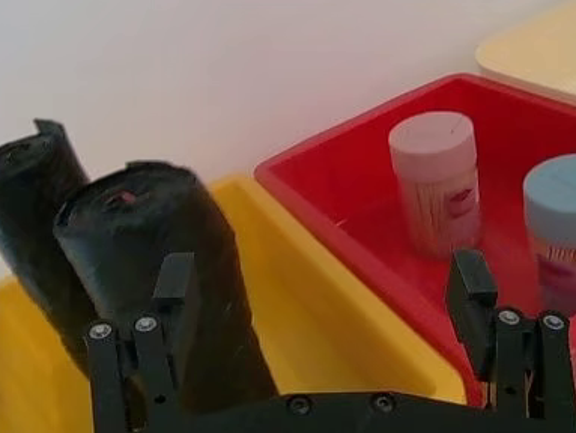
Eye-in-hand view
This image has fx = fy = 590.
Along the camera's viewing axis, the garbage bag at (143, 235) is 19 cm out.
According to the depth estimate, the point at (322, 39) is 47 cm from the camera.
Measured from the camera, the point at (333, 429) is 11 cm away.
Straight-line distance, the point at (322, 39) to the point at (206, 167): 14 cm.
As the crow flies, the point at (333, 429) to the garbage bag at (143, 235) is 10 cm.
